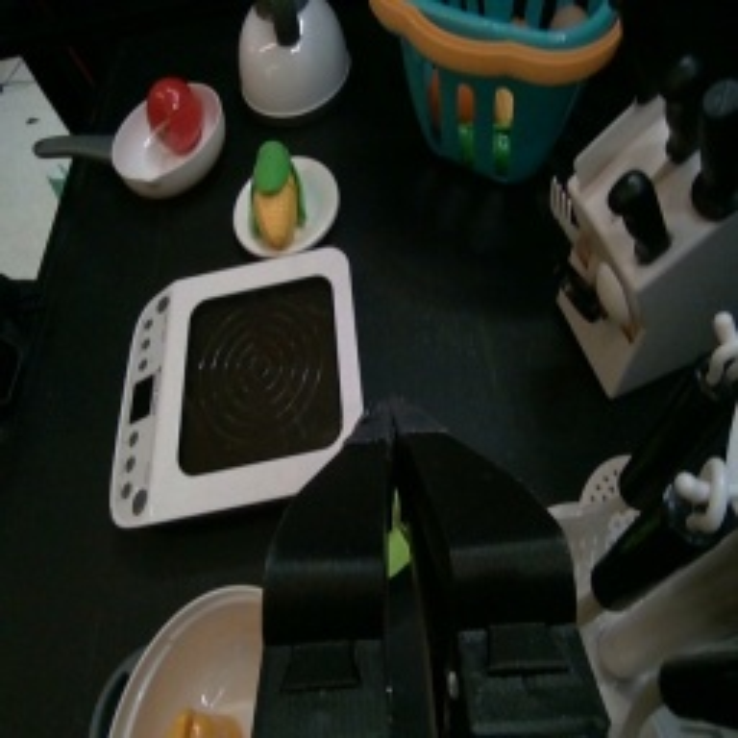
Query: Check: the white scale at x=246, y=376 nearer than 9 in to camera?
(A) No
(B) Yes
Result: A
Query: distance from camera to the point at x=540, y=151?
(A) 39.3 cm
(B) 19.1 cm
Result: A
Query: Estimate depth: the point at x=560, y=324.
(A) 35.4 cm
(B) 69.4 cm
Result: A
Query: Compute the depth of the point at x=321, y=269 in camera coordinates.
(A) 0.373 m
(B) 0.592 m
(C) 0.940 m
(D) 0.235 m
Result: A
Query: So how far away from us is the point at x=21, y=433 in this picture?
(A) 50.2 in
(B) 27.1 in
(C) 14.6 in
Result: C
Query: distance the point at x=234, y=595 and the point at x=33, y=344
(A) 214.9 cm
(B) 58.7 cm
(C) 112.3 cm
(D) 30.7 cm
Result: D
